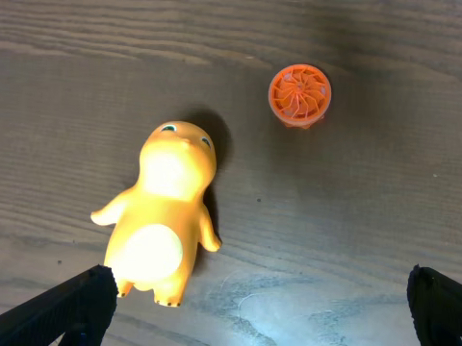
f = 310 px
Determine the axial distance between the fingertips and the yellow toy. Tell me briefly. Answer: That'd be 4.7 inches.
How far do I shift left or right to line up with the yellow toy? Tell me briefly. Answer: Something like 2.8 inches to the left.
